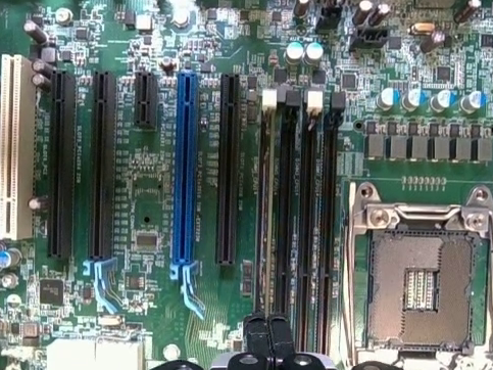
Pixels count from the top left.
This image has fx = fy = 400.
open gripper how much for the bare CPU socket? 4.9 cm
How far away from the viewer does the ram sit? 19.7 cm
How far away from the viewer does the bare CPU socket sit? 19.6 cm
